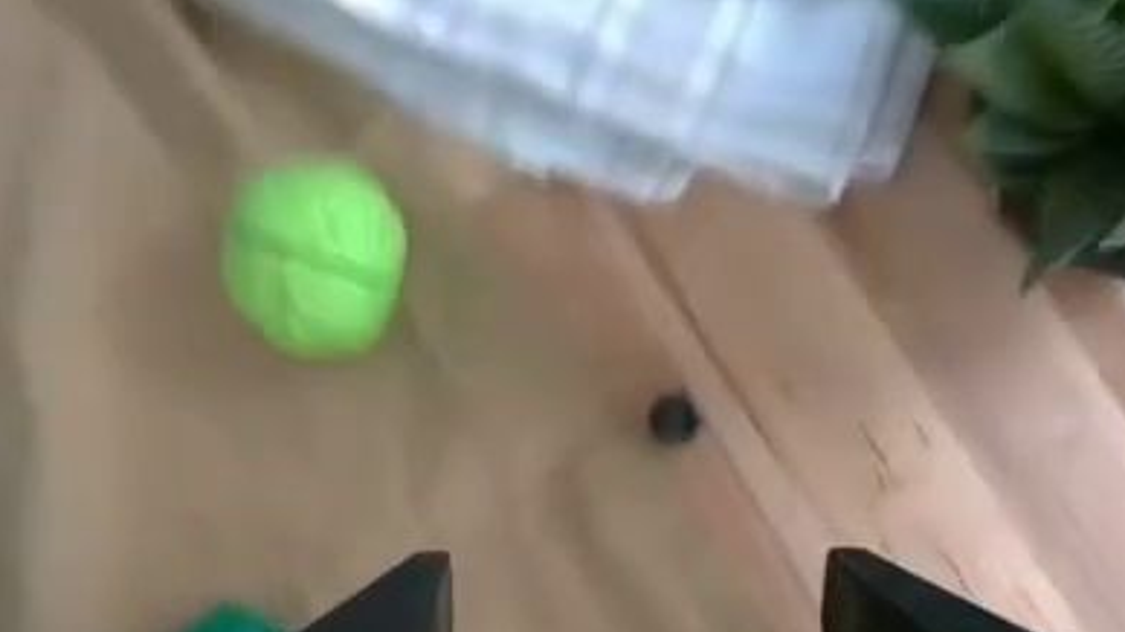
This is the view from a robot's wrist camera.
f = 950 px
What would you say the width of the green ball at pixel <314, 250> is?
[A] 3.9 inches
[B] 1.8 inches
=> B
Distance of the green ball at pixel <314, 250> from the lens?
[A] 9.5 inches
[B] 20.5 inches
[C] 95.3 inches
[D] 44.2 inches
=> A
